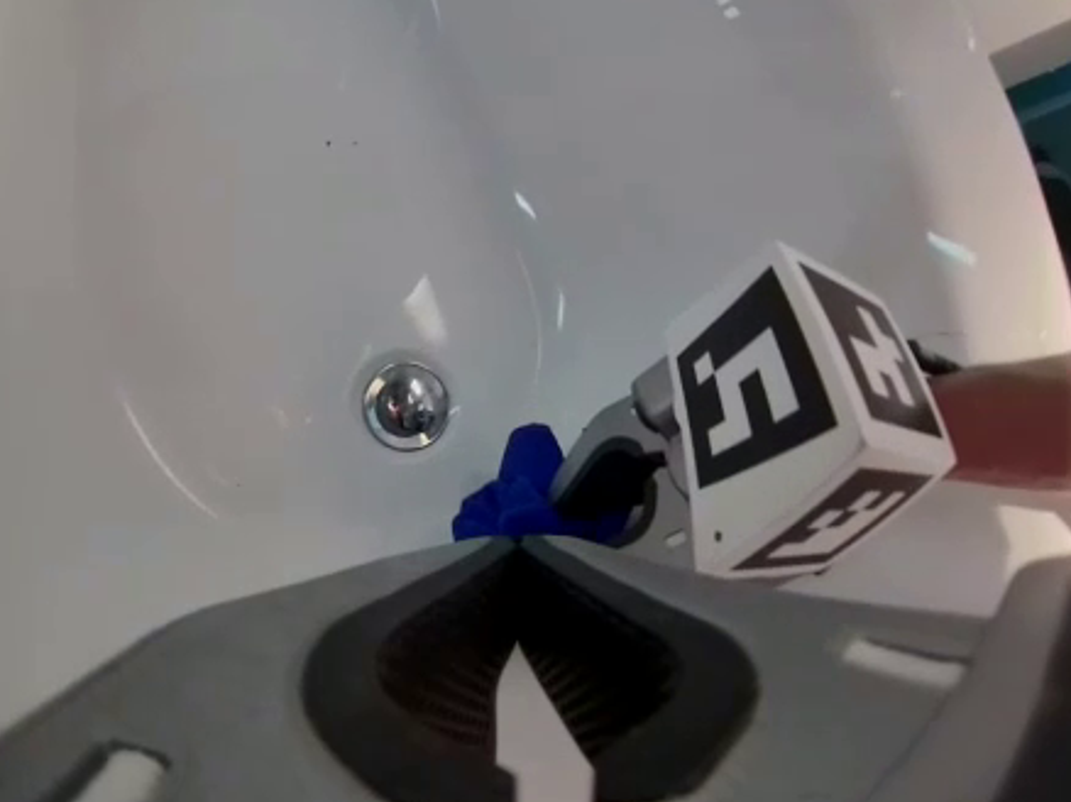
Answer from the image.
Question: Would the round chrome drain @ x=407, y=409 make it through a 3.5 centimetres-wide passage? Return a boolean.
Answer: false

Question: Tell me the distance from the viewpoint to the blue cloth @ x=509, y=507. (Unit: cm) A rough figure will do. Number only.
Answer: 20

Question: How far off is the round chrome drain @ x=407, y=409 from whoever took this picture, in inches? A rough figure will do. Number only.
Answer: 10

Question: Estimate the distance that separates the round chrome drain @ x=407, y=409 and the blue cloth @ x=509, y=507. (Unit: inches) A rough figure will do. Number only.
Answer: 4

